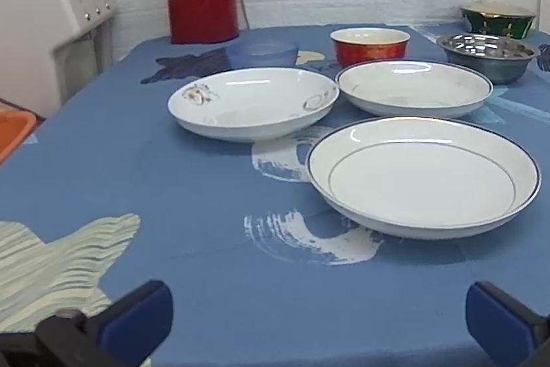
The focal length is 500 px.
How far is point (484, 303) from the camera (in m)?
0.13
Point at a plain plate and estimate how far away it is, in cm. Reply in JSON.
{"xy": [423, 178], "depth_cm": 39.8}
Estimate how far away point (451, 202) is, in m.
0.37
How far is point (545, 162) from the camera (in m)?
0.44
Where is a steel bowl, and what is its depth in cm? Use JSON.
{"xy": [504, 59], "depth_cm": 59.6}
